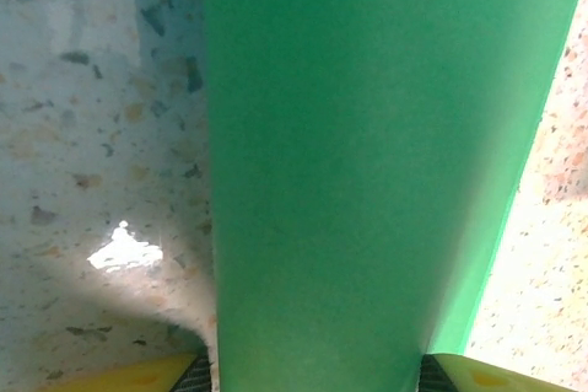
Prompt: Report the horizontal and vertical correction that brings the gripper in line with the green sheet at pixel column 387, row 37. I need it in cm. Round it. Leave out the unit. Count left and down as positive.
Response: (-1, -6)

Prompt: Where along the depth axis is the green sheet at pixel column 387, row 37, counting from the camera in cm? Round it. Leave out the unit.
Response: 6

